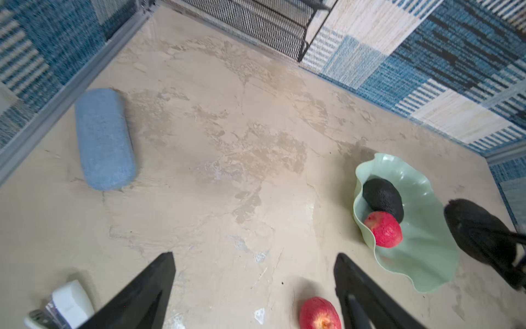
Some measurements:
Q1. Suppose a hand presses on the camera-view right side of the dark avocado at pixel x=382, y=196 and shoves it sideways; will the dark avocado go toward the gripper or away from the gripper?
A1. toward the gripper

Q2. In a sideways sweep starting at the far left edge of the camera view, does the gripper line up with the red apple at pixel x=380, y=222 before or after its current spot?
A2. after

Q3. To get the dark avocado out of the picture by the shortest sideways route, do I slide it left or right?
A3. right

